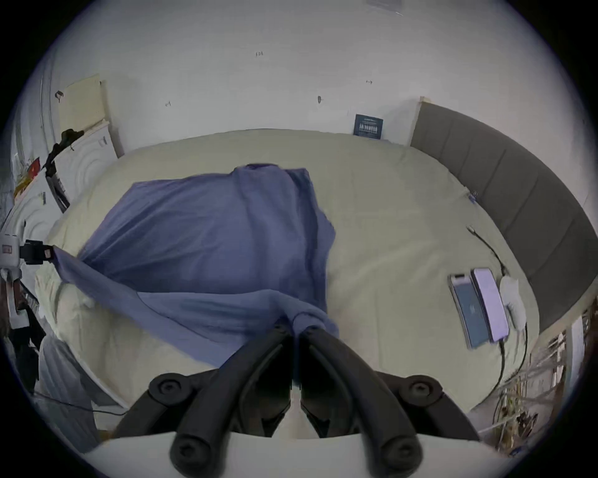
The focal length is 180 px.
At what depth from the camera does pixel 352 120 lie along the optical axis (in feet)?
2.81

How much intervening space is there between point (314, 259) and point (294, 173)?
21.2cm

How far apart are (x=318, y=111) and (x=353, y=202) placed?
0.80 m

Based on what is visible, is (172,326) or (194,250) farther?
(194,250)

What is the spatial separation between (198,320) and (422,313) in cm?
30.4

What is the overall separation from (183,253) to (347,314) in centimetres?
25.9

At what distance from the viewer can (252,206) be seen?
30.5 centimetres

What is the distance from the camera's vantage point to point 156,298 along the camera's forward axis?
0.16 m

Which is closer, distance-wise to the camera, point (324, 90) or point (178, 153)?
point (178, 153)

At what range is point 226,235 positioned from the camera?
268mm

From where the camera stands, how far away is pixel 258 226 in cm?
27.8

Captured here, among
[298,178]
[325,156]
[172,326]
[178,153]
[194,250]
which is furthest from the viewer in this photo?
[178,153]

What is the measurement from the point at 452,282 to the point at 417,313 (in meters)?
0.12

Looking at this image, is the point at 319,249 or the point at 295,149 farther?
the point at 295,149

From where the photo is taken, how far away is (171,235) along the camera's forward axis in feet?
0.86

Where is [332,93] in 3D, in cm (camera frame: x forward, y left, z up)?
(75.3, -18.4, 80.7)

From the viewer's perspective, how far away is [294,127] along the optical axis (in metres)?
0.91

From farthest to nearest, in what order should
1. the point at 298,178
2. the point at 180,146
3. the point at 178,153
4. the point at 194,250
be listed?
the point at 180,146 → the point at 178,153 → the point at 298,178 → the point at 194,250

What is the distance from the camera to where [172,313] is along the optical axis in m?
0.16

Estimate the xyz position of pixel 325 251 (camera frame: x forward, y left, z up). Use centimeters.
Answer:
(26.1, -3.9, -1.8)

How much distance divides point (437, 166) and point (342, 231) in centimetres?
62.6

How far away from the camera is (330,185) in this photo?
411mm

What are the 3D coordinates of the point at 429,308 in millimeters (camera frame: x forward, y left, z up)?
(216, -204, -108)
